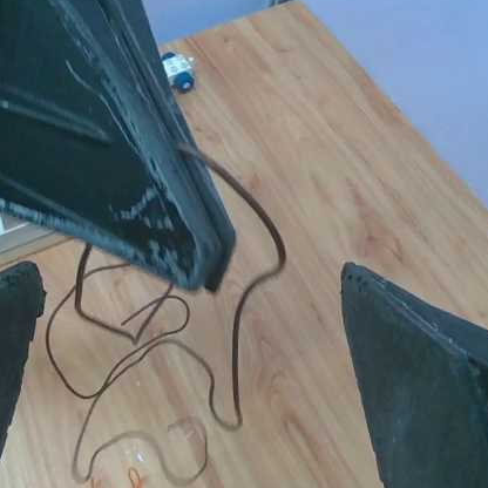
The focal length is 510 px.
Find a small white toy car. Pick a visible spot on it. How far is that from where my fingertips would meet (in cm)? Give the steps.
Where the fingertips would meet: at (189, 275), depth ≈ 14.9 cm
Small white toy car: at (178, 65), depth ≈ 71.3 cm
Forward = object depth - fingertip depth = 71.3 - 14.9 = 56.4 cm
Right of the fingertips ≈ -3.7 cm
Down from the fingertips ≈ -22.9 cm
Straight-line distance = sqrt(forward^2 + right^2 + down^2) = sqrt(56.4^2 + (-3.7)^2 + (-22.9)^2) = 61.0 cm
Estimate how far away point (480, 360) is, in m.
0.07
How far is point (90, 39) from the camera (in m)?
0.10
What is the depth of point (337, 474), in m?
0.48
